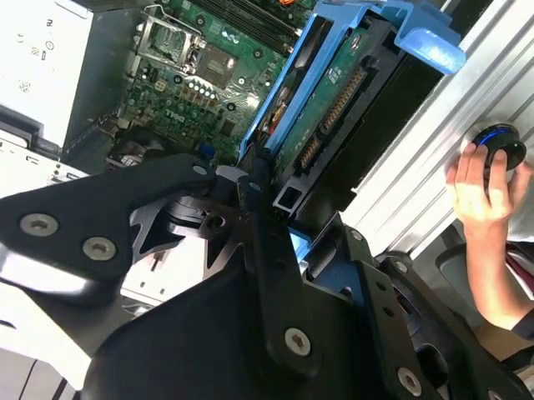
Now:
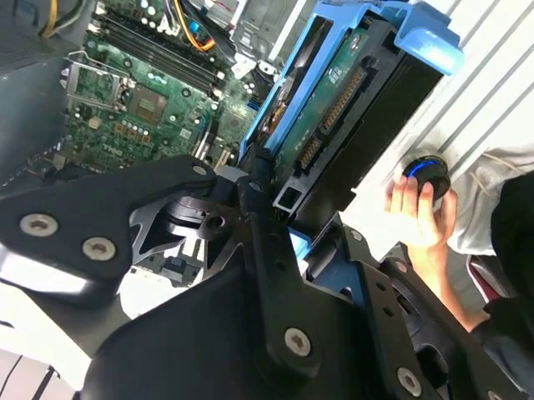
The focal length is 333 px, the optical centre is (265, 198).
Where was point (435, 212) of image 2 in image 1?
[507, 182]
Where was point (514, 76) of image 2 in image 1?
out of view
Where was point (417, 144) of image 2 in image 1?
[486, 114]
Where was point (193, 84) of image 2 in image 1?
[267, 43]
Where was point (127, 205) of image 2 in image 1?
on the gripper
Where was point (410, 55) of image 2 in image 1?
moved
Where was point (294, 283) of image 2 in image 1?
on the gripper
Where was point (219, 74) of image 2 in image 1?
[297, 31]
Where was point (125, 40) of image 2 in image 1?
out of view
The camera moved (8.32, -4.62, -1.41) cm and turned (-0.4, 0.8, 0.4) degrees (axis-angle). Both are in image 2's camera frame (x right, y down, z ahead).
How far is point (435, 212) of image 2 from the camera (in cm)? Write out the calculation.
In image 1: (507, 182)
Lens distortion: small
Without the rotation = (507, 182) rotated by (0.4, -0.8, -0.4) degrees = (500, 178)
Disparity in x = 500 − 435 = 65 px
Pixels from centre = 500 − 265 = 235 px
Depth = (focal length × move right − pixels from centre × move ahead) / disparity = (333 × 8.32 − 235 × (-1.41)) / 65 = (2770.56 − (-331.35)) / 65 = 3101.91 / 65 = 47.7 cm
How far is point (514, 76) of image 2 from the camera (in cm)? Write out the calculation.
In image 1: out of view, so can't triangulate
Depth by eye ≈ 42.2 cm
